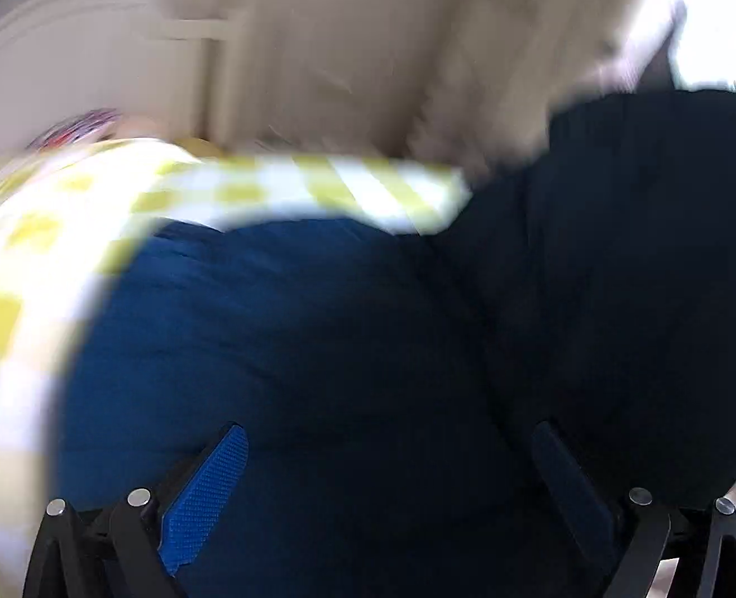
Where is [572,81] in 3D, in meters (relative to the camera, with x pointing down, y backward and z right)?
(-0.496, -0.548, 0.432)

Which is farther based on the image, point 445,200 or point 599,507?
point 445,200

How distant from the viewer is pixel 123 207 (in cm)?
31.1

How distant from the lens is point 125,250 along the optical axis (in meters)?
0.266

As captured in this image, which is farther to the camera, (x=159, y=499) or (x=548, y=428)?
(x=548, y=428)

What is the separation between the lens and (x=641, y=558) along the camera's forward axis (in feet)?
0.123

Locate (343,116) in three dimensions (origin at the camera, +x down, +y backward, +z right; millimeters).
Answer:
(-671, -1139, -97)

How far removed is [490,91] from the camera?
86.7 centimetres

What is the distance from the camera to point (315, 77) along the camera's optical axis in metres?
1.008

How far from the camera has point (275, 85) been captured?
3.220ft

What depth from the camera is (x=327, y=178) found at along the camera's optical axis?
47.2 cm

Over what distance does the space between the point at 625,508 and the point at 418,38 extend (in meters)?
1.377

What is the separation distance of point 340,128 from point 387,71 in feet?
0.919

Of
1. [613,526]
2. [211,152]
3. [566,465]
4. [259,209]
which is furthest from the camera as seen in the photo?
[211,152]

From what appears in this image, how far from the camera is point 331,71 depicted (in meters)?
1.010

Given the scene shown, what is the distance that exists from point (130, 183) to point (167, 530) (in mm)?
433

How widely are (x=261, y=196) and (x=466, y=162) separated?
80.2cm

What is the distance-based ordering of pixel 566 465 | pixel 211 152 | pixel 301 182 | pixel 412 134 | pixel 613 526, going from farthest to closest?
pixel 412 134
pixel 211 152
pixel 301 182
pixel 566 465
pixel 613 526

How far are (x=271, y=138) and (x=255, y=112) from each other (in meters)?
0.117

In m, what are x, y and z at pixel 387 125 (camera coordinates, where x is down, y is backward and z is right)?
(-0.668, -1.209, 0.064)

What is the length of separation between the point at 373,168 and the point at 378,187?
89 mm

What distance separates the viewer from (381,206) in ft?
1.424
